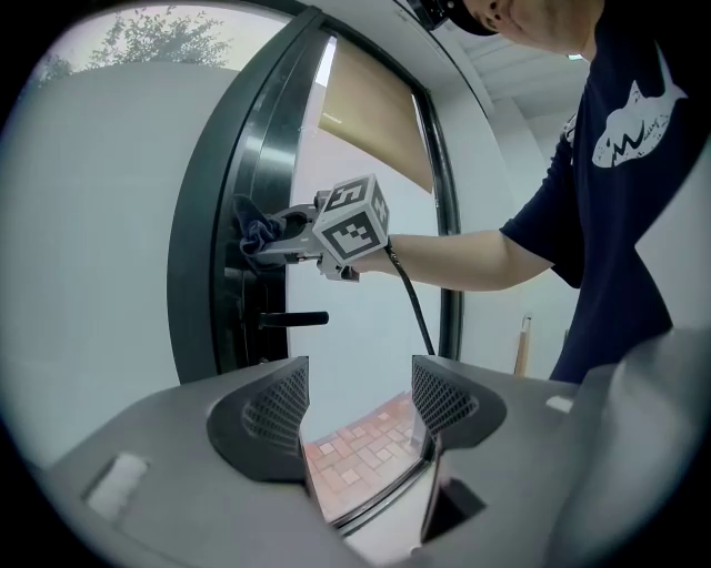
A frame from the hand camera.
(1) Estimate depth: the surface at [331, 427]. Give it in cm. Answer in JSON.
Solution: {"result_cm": 37.2}
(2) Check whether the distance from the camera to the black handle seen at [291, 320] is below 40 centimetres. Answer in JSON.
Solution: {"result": true}
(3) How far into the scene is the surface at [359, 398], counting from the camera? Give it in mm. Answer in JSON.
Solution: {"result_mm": 434}
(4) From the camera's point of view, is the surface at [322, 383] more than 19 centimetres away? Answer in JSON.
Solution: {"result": true}
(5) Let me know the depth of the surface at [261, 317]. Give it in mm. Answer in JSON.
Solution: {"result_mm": 251}
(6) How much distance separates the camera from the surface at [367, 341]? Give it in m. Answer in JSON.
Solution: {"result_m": 0.456}
